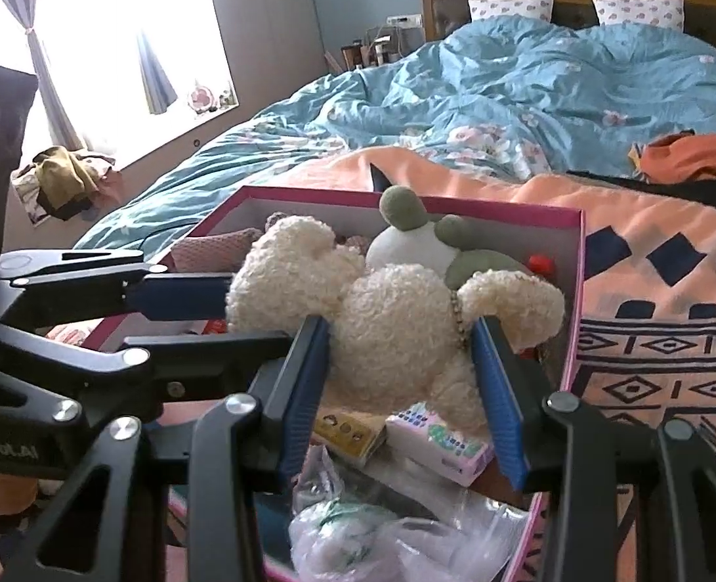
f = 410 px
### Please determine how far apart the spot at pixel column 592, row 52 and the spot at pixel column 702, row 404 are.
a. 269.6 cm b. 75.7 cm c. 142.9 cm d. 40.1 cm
c

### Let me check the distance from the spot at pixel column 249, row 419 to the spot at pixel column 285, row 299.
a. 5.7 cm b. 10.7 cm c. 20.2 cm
a

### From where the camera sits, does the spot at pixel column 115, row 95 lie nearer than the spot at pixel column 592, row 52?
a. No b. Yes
a

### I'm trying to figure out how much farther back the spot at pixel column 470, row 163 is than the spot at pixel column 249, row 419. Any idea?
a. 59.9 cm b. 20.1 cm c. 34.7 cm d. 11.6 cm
a

